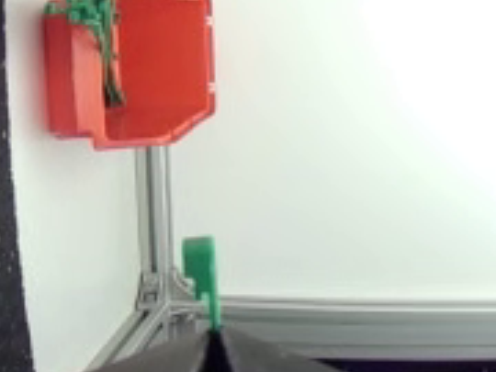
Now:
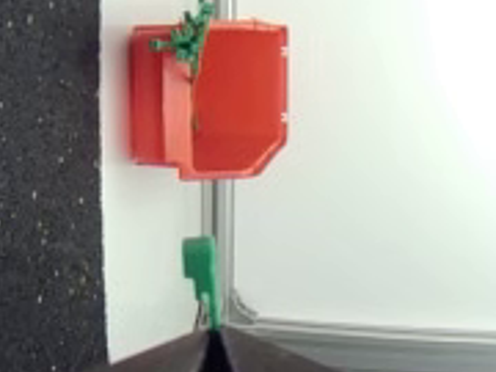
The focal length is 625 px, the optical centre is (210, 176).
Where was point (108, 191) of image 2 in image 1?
[21, 162]
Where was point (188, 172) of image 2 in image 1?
[102, 141]
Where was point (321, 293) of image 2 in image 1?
[263, 267]
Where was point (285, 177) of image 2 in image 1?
[207, 146]
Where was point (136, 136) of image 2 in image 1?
[53, 108]
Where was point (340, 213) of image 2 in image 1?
[278, 185]
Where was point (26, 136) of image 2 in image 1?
out of view
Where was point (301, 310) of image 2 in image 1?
[244, 285]
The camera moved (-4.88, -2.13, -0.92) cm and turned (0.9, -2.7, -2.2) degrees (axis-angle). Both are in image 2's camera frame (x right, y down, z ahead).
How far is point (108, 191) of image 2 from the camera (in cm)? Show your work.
Match in image 1: (21, 162)
Lens distortion: too large to triangulate
Depth by eye ≈ 56.1 cm
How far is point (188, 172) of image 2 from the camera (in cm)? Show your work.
Match in image 1: (102, 141)
Lens distortion: small
Without the rotation = (102, 141) rotated by (-0.9, 2.7, 2.2) degrees = (133, 148)
Disparity in x = 133 − 188 = -55 px
Pixels from centre = 133 − 210 = -77 px
Depth = (focal length × move right − pixels from centre × move ahead) / disparity = (625 × (-4.88) − (-77) × (-0.92)) / (-55) = (-3050 − 70.84) / (-55) = -3120.84 / (-55) = 56.7 cm
